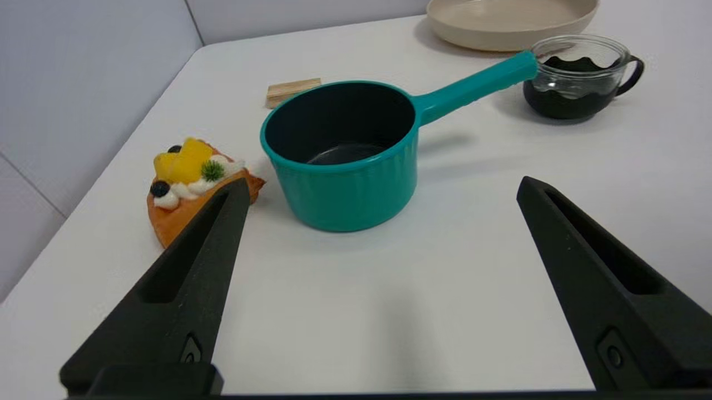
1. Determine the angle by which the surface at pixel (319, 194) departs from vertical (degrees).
Approximately 2°.
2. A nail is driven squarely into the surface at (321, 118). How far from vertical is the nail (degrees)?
Approximately 88°.
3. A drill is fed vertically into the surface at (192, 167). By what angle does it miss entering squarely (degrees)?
Approximately 32°.
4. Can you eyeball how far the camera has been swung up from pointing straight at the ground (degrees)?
Approximately 47°.
